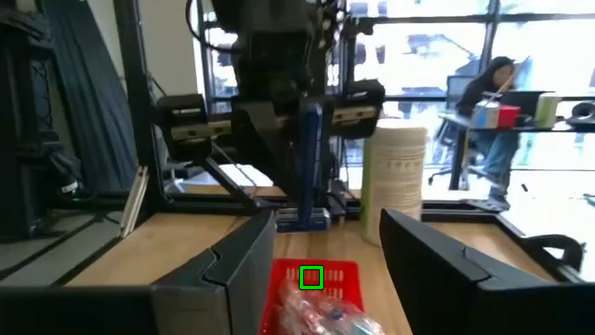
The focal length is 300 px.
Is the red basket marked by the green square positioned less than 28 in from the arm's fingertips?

Yes

